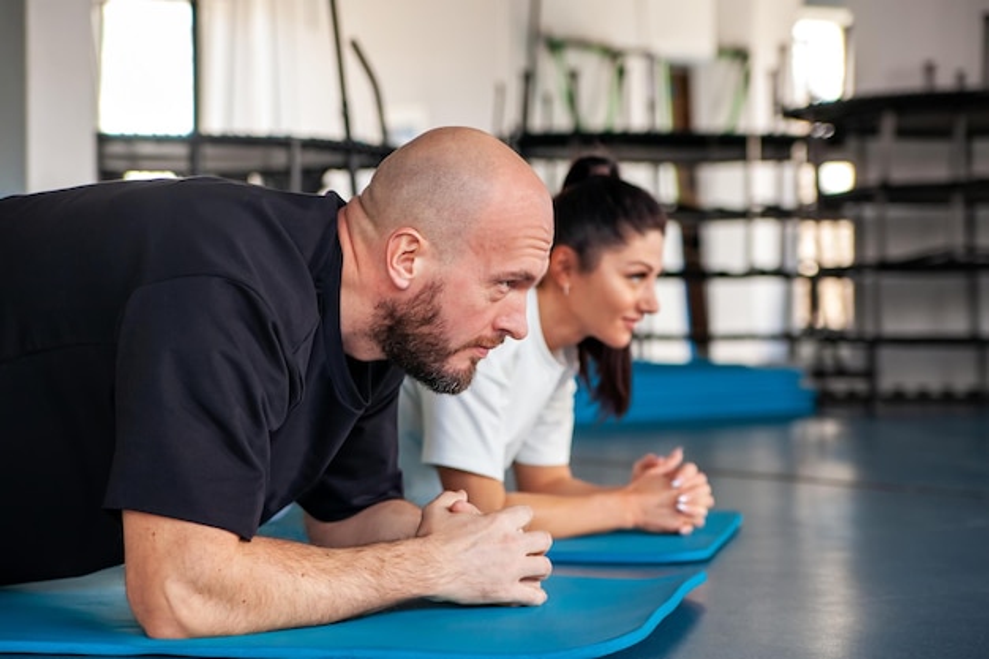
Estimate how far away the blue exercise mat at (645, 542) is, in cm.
267.0
